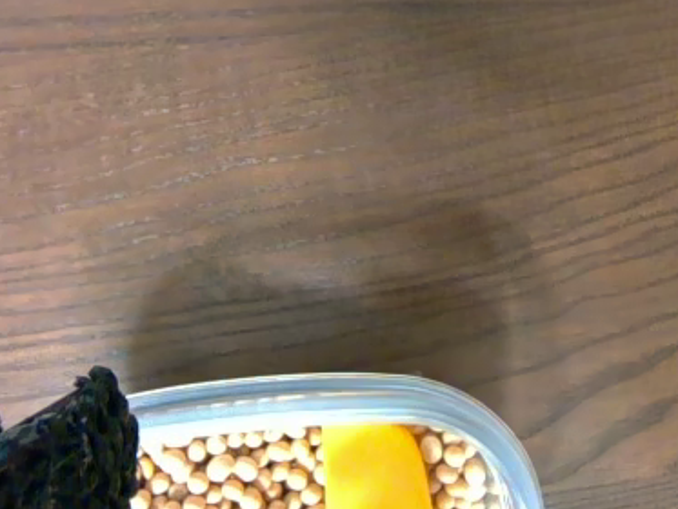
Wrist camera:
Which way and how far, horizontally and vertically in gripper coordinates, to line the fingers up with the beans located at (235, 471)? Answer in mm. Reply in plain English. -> It's 53 millimeters left and 76 millimeters down.
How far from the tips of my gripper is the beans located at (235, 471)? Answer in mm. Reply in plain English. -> I'd put it at 108 millimeters.
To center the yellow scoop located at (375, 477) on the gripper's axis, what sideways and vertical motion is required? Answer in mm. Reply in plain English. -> Roughly 10 millimeters left and 68 millimeters down.
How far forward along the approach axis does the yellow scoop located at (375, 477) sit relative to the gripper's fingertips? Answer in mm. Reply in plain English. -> It's 47 millimeters.
